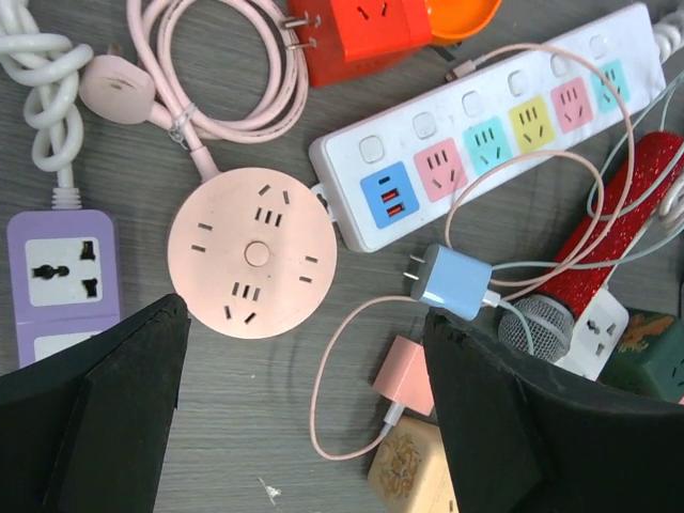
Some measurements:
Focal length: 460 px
Operator: What depth would a depth sensor at the camera report for the spot at pixel 439,28? Use centimetres. Leave out the unit.
Robot: 31.1
Operator: How far back from the lens is the strip at 495,119? Use centimetres. Leave out the unit.
Robot: 32.5
Operator: Tell me by how much the spot at pixel 325,315 is farther from the camera than the spot at pixel 108,412. Use centimetres. Leave out the unit.
Robot: 23.1
Operator: What's the depth to the spot at pixel 245,466? Use centimetres. Leave out the unit.
Robot: 30.2
Operator: is the spot at pixel 403,200 closer than 20 cm to the camera
(Y/N)
Robot: N
